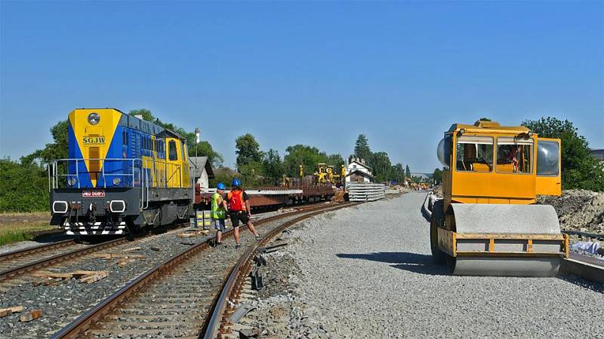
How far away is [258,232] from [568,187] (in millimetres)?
27675

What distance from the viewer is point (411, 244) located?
16.8m

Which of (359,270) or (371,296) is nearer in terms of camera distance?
(371,296)

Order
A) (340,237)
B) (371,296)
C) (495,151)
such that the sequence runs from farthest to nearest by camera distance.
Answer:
1. (340,237)
2. (495,151)
3. (371,296)

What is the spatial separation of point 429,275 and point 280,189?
27.8 m

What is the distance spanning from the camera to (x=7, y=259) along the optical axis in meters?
12.6

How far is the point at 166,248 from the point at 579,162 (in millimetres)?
37278

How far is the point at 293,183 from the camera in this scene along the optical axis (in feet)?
156

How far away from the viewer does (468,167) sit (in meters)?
11.1

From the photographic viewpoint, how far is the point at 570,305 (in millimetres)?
8234

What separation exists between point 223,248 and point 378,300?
6.83m

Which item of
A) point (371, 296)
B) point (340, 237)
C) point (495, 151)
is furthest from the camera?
point (340, 237)

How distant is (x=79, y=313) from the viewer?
7.41m

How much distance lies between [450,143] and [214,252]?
6.11 meters

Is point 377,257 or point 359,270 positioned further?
point 377,257

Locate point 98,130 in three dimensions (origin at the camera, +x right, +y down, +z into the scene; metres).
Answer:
(-5.67, -1.08, 16.42)

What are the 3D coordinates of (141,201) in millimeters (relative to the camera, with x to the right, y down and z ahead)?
(-4355, 871, 16000)

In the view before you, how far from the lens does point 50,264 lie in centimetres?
1163

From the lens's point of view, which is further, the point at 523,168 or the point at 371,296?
the point at 523,168

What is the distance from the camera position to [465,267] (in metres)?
10.3

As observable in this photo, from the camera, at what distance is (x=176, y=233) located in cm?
1852

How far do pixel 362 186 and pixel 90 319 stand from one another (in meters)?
49.0

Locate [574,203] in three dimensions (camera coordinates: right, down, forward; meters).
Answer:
(11.89, 1.46, 25.67)
